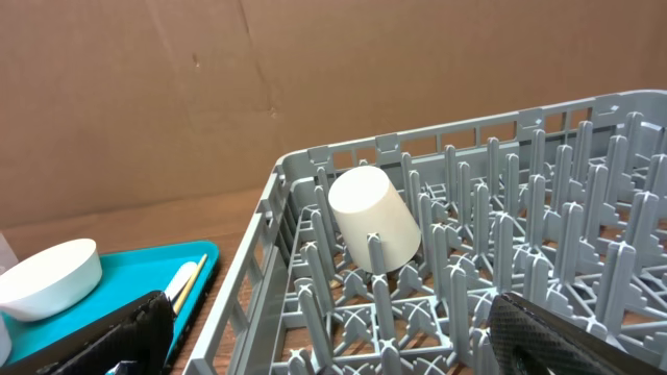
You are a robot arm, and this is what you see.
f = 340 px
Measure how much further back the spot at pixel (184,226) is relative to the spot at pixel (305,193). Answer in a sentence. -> My estimate is 79 millimetres.
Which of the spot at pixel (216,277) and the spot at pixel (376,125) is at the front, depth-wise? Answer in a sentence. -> It looks like the spot at pixel (216,277) is nearer.
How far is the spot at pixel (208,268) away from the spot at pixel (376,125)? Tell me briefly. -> Approximately 356 millimetres.
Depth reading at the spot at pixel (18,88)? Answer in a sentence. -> It's 608 millimetres away.
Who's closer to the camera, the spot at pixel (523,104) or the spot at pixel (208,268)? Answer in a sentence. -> The spot at pixel (208,268) is closer to the camera.
